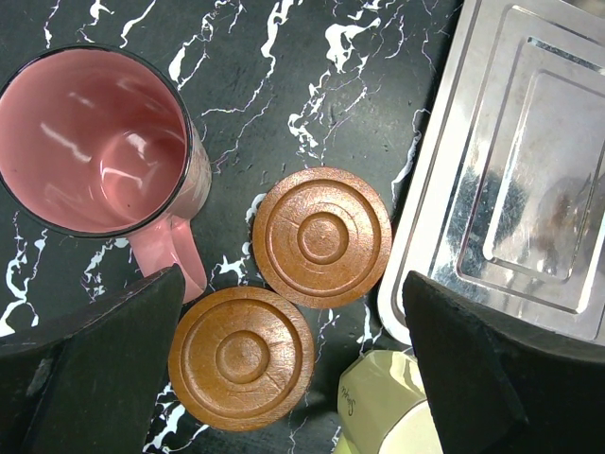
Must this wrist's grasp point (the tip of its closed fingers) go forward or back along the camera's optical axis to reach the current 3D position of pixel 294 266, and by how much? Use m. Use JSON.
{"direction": "forward", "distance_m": 0.135}

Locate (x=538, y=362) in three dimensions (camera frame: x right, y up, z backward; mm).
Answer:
(45, -24, -67)

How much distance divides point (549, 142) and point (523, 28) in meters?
0.102

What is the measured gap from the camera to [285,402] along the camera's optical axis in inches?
11.06

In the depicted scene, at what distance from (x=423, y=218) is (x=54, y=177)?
0.261 metres

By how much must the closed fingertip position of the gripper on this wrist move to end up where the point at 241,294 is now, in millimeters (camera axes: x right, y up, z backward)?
(-38, -29, -127)

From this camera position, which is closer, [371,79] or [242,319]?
[242,319]

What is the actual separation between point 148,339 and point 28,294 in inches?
8.35

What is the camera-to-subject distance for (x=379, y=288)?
0.973 feet

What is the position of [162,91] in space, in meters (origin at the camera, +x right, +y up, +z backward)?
(-0.064, 0.067, -0.178)

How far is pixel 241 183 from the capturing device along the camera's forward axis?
11.33 inches

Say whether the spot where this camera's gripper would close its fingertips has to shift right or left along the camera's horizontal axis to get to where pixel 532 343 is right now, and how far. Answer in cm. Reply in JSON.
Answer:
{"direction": "right", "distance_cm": 5.0}

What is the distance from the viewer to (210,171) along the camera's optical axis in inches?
10.47

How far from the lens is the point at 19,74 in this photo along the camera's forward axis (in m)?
0.158

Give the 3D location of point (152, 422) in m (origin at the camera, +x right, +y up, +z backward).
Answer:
(-0.108, -0.146, -0.278)

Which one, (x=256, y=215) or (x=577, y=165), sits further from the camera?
(x=577, y=165)

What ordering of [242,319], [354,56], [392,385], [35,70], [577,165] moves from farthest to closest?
[577,165], [354,56], [242,319], [392,385], [35,70]

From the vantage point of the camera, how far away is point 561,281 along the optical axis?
32.7 centimetres

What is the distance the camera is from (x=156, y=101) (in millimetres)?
201

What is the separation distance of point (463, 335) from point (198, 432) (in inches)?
10.06

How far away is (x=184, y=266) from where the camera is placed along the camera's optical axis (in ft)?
0.588

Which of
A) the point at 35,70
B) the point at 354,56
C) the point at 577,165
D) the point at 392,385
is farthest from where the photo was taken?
the point at 577,165

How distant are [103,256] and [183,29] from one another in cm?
18.3

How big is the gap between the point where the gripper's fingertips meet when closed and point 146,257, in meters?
0.072

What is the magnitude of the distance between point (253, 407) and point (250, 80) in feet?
0.822

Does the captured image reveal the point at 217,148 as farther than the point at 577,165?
No

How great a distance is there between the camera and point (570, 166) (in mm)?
329
